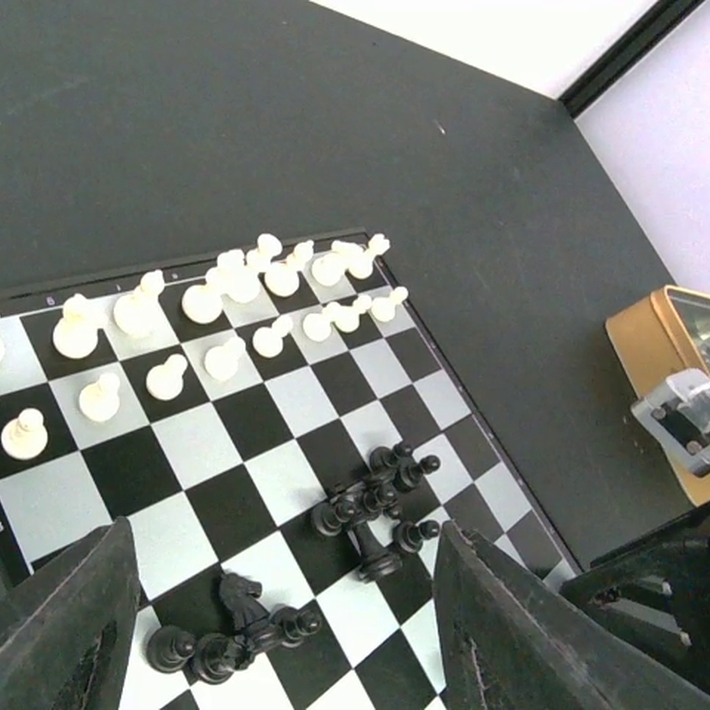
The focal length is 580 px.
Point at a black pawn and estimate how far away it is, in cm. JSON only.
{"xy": [169, 651], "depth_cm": 19.6}
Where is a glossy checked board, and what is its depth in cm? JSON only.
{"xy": [215, 472], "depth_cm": 24.9}
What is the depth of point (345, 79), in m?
0.512
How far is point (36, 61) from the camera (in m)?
0.339
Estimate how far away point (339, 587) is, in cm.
25.1
